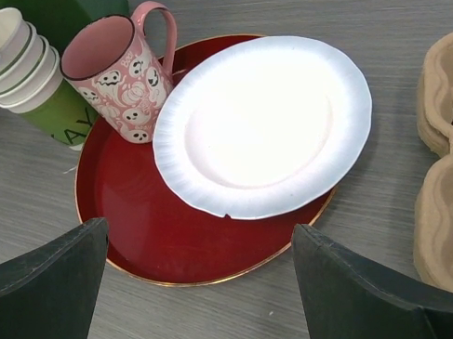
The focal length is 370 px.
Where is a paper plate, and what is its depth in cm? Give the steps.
Pixel: (260, 130)
Endpoints: (162, 178), (364, 77)
Span in pixels = √((364 − 162)² + (178 − 77)²) = 226 px
True span ≈ 20.4 cm
Distance from the camera = focal length × true span / span in pixels = 370 × 20.4 / 226 = 33.4 cm
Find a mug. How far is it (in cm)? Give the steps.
Pixel: (130, 85)
Endpoints: (94, 21), (166, 96)
Span in pixels = √((166 − 94)² + (96 − 21)²) = 104 px
True span ≈ 10.6 cm
Distance from the camera = focal length × true span / span in pixels = 370 × 10.6 / 104 = 37.7 cm
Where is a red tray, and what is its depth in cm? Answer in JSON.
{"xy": [167, 243], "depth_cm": 36.3}
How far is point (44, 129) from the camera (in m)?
0.424
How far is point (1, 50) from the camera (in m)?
0.336
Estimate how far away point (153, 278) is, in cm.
34.1
